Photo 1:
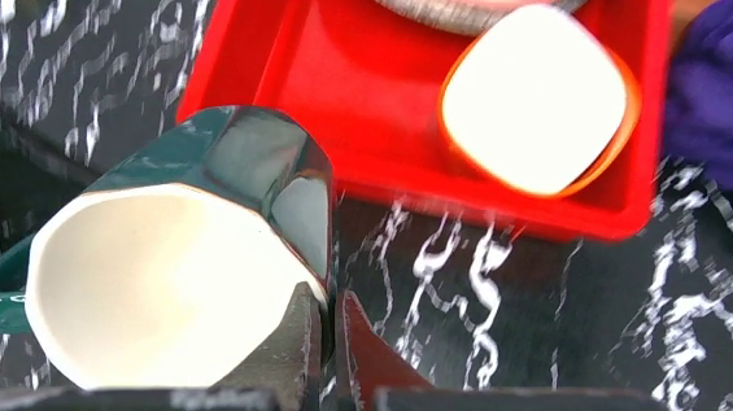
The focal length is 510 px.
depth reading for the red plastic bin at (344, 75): 40.8 centimeters
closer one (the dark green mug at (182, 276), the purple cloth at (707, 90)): the dark green mug
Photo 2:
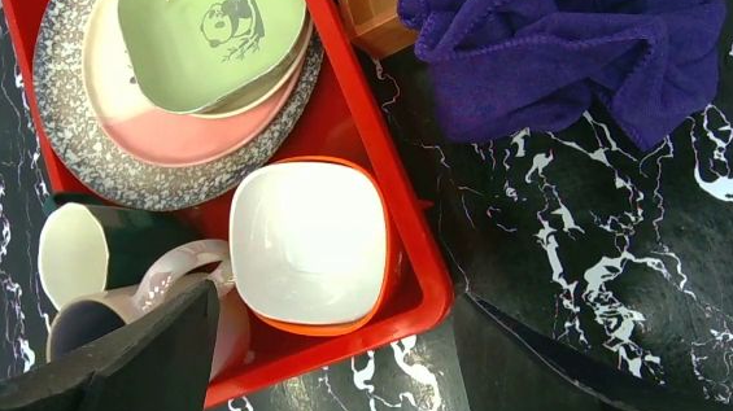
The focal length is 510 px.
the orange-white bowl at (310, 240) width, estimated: 10.2 centimeters
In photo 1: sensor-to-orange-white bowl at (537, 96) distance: 31.2 centimeters
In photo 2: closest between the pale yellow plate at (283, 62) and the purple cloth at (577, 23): the purple cloth
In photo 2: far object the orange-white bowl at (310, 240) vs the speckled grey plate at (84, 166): the speckled grey plate
